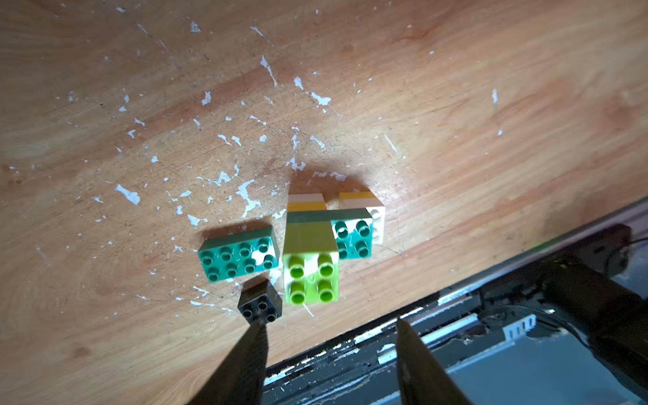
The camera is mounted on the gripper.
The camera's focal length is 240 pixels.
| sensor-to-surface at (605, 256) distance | 29 centimeters |
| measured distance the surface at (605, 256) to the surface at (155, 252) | 51 centimeters |
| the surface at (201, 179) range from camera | 20 centimeters |
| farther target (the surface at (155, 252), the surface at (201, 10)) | the surface at (155, 252) |
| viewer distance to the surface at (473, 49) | 20 centimeters |
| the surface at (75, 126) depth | 18 centimeters |
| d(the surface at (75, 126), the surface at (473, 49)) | 32 centimeters |
